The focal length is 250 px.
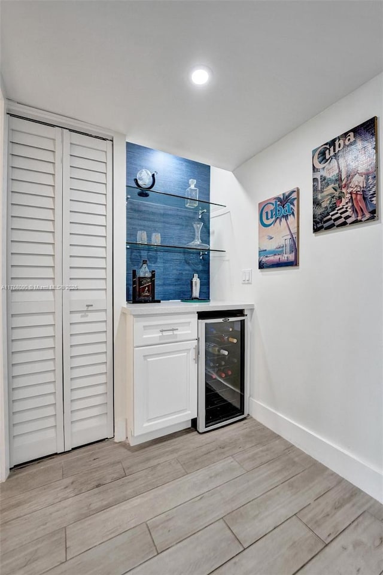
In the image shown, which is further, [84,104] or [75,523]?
[84,104]

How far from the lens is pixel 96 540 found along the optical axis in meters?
1.14

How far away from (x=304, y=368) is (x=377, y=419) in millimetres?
489

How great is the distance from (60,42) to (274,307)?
2036mm

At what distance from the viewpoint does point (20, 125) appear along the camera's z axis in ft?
5.32

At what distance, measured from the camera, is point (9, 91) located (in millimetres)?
1521

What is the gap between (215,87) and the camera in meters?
1.46

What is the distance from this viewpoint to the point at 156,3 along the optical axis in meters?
1.02

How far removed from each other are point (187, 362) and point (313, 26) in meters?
2.00

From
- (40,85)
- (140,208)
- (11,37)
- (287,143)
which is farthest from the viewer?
(140,208)

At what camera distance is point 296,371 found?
1.85 meters

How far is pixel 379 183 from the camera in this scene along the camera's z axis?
1.37 m

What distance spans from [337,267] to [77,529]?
77.8 inches

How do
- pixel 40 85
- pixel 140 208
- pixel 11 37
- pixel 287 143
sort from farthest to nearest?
pixel 140 208 > pixel 287 143 > pixel 40 85 > pixel 11 37

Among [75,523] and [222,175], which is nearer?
[75,523]

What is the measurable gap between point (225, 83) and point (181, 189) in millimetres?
1192

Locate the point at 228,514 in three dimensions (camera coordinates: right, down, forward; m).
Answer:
(0.19, 1.15, 1.27)

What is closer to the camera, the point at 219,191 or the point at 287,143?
the point at 287,143

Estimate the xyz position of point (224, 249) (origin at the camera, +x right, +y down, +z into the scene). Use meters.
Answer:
(0.34, -0.39, 2.59)

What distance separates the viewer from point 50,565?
41.0 inches

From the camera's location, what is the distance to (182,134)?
1.94m

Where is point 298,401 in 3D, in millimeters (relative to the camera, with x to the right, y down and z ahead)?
(780, 830, 1824)

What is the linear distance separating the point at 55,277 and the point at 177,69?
144 centimetres
